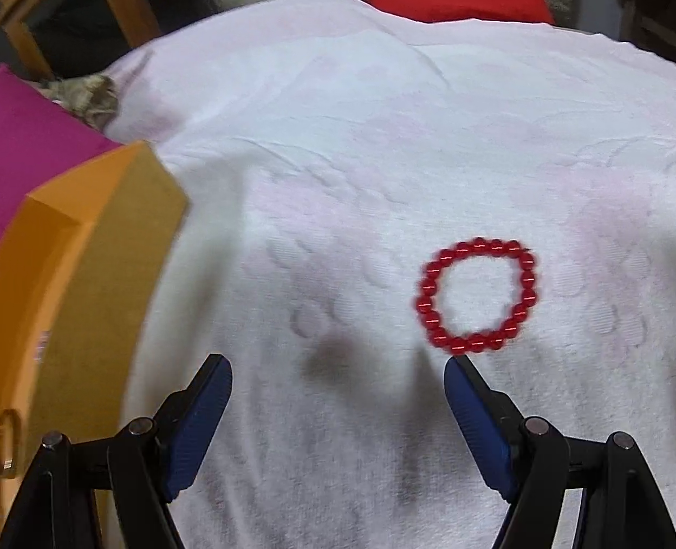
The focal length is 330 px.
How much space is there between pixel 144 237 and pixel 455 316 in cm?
17.8

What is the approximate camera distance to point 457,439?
114 millimetres

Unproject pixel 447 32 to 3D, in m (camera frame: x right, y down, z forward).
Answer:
(0.147, -0.322, 0.341)

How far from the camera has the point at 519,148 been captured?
186mm

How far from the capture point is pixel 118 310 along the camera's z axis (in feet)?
0.507

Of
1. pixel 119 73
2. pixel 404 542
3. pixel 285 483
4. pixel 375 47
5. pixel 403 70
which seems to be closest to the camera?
pixel 404 542

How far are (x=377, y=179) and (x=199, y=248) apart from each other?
0.118m

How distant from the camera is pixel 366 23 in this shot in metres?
0.321

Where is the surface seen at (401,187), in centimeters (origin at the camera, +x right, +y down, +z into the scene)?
(3.7, -5.1, 18.8)

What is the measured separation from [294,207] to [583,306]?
0.166 metres

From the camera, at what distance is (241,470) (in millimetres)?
120

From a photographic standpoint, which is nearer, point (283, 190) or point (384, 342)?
point (384, 342)

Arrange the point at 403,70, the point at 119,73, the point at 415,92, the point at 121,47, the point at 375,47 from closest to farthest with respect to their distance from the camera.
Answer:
the point at 415,92, the point at 403,70, the point at 375,47, the point at 119,73, the point at 121,47

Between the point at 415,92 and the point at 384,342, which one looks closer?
the point at 384,342

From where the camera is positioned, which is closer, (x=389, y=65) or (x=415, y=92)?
(x=415, y=92)

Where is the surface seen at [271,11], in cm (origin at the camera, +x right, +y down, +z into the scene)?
(-9.6, -37.9, 36.3)

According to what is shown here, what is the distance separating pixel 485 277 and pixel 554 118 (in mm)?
163

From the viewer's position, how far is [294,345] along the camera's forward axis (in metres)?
0.149

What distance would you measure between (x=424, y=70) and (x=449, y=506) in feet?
1.087

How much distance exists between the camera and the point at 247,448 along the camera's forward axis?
125 mm

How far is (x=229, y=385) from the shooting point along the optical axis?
0.371 ft

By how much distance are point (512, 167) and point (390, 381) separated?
0.146 m

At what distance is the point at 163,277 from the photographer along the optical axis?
190 mm
